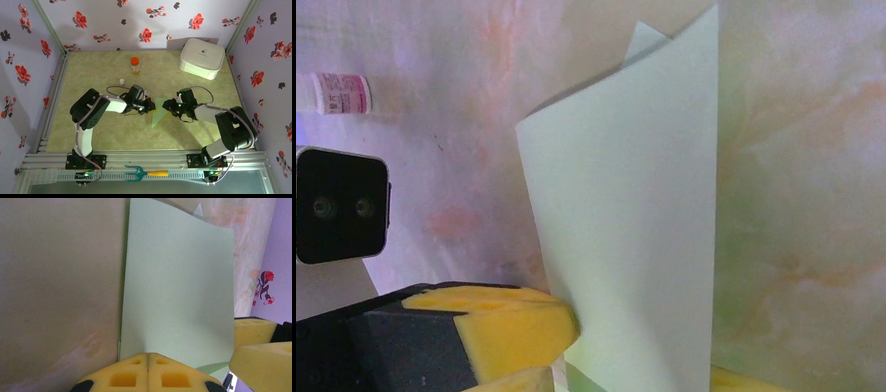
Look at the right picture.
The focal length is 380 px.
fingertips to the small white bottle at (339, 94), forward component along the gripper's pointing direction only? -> 0.218 m.
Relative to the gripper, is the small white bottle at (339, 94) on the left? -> Yes.
